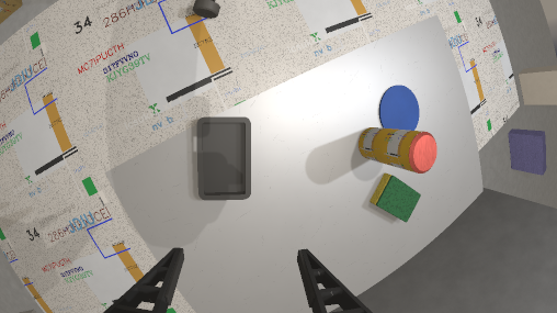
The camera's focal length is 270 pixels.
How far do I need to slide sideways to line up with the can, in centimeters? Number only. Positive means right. 20
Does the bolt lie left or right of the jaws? left
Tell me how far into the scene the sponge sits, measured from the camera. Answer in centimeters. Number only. 39
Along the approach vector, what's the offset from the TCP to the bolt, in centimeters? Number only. 28
